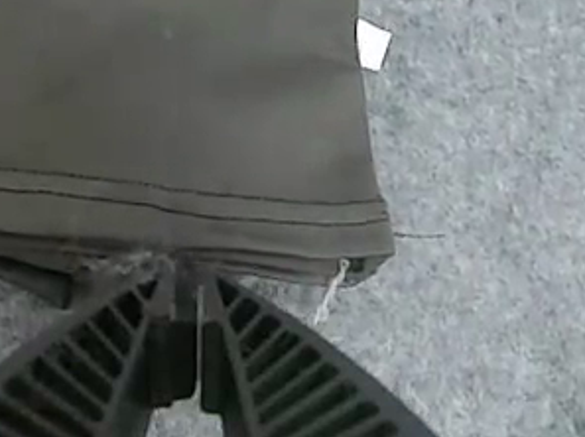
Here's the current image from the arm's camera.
Determine the distance from the dark green shirt at (123, 0) to the surface at (192, 158).
A. 52 mm B. 251 mm C. 24 mm D. 114 mm
Answer:
A.
Between the surface at (343, 213) and the surface at (440, 335), which is at greater depth?
A. the surface at (343, 213) B. the surface at (440, 335)
Answer:
B.
What's the camera's distance to the dark green shirt at (123, 0)?
A. 40 mm B. 137 mm C. 254 mm D. 74 mm
Answer:
C.
Could you tell me how far apart the surface at (296, 233) and the surface at (343, 213) really are? In millimetres, please.
Answer:
17 mm
How far back from the lens is the surface at (192, 158)?
A. 516 mm B. 247 mm
Answer:
B.
How long would a straight line from the surface at (182, 140) to the surface at (440, 335) be?
A. 120 mm B. 32 mm C. 62 mm
Answer:
A.
Estimate the distance from the camera to the surface at (182, 140).
A. 157 mm B. 248 mm
Answer:
B.
What's the camera depth reading for the surface at (343, 150)?
A. 272 mm B. 193 mm C. 97 mm D. 136 mm
Answer:
A.
